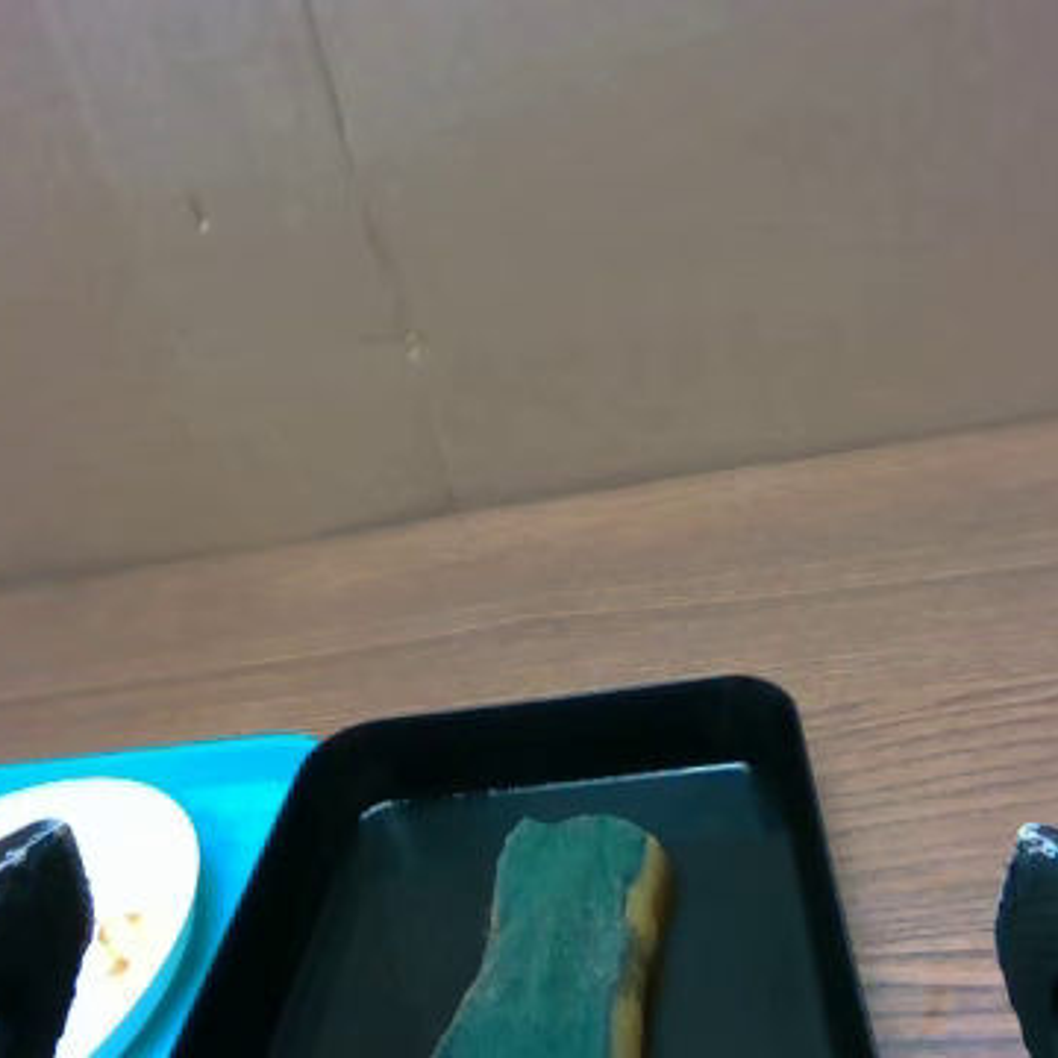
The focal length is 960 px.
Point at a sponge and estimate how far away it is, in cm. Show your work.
Position in the image: (583, 871)
Edges: (491, 931), (650, 960)
Apparent size = sqrt((650 - 491)^2 + (960 - 931)^2) = 162 px
Actual size: about 4.8 cm
Depth = focal length * actual size / apparent size = 960 * 4.8 / 162 = 28.4 cm
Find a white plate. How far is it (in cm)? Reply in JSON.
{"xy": [130, 827], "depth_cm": 38.4}
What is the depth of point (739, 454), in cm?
62.3
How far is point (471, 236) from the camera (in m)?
0.573
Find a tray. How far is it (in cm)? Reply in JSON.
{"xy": [348, 959], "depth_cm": 32.3}
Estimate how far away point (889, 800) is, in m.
0.338
